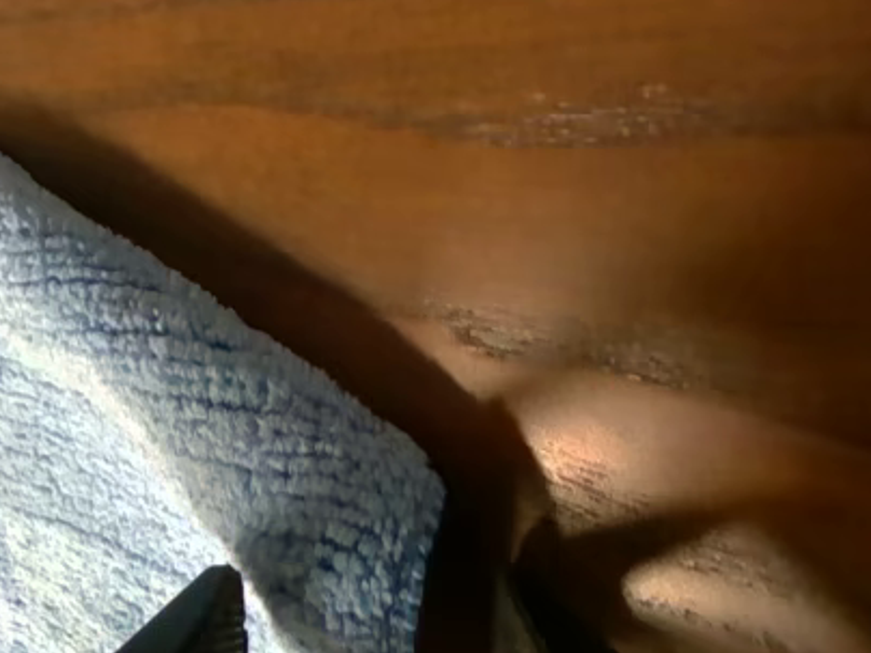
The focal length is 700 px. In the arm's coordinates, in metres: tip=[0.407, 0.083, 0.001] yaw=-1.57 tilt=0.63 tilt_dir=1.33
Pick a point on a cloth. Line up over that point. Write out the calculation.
Cloth: pixel (87, 442)
Going straight down, the gripper lands at: (371, 611)
Gap right in the picture ≈ -0.083 m
Gap up in the picture ≈ 0.000 m
Picture right, in the arm's axes = (cos(yaw), sin(yaw)) = (cos(-1.57), sin(-1.57)) = (0.001, -1.000)
Picture up, in the arm's axes = (-sin(yaw), cos(yaw)) = (1.000, 0.001)
Move = gap right × picture right + gap up × picture up = -0.083 × (0.001, -1.000) + 0.000 × (1.000, 0.001) = (0.000, 0.083) m
Target = tip + move = (0.407, 0.083) + (0.000, 0.083) = (0.407, 0.166) m
Distance to move = √(0.000² + 0.083²) = 0.083 m
Lined up before the move (within 0.02 m)? 0.083 ≥ 0.02, so no
